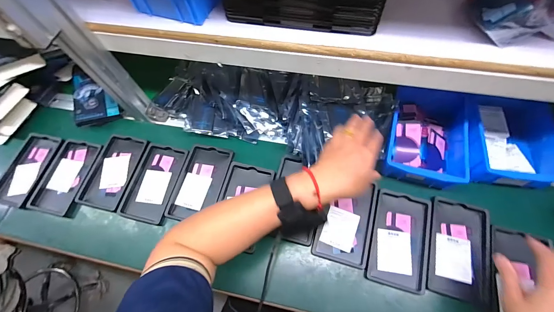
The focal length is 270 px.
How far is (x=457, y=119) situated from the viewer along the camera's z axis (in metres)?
0.52

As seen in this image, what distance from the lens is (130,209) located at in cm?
52.7

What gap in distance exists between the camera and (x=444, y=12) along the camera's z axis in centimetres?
39.1

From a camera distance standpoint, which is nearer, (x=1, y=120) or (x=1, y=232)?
(x=1, y=232)

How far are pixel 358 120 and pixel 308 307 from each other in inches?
12.64

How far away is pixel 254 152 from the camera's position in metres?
0.56

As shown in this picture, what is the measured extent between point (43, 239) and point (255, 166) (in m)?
0.44

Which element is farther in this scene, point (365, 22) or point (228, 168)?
point (228, 168)

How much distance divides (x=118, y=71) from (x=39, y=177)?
298mm

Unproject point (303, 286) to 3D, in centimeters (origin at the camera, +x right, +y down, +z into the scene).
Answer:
(4.4, 22.3, 45.4)

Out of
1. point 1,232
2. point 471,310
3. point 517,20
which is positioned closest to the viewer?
point 517,20

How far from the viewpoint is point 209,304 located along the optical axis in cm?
29.6

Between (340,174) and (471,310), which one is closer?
(340,174)

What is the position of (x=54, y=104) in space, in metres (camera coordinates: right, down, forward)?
(-0.549, -0.127, 0.658)

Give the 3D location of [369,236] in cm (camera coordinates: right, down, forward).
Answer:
(16.2, 14.1, 46.9)

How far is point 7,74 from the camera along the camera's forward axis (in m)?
0.60

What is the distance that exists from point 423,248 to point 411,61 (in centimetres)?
31.2

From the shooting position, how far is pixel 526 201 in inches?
20.61

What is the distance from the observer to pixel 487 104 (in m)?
0.57

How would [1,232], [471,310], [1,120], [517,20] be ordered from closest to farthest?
[517,20] → [471,310] → [1,232] → [1,120]

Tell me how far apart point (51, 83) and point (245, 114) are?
49.6 centimetres

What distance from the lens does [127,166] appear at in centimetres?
57.0

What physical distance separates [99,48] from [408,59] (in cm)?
48.9
